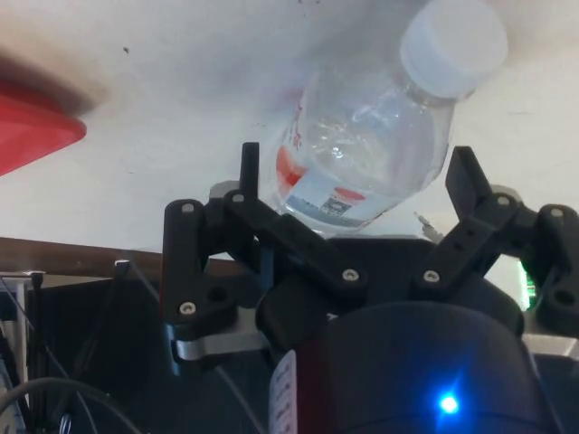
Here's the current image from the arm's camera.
**Is the bottle at <372, 145> nearer the camera than the white cap at <454, 44> is? True or false?**
false

**Please report the distance between the lens and the point at <52, 77>. [centimetres] Tell me briefly.**
Roughly 24.6 cm.

**how far away is the point at <198, 69> from the camera in this shot
[centimetres] Answer in a sentence.**
The depth is 24.3 cm.

**Report the point-to-point distance between the white cap at <454, 44> and the bottle at <372, 145>. [centimetres] Tell me briefly.**
Roughly 4.9 cm in a straight line.

**depth of the point at <149, 278> relative to the point at <103, 20>, how much more
[centimetres] Answer in a sentence.**
It's 120.9 cm farther away.

**What's the as-the-crow-flies distance from the point at <149, 278> to the point at <357, 159>, in centimetres? Tell me briefly.**
Roughly 126.8 cm in a straight line.

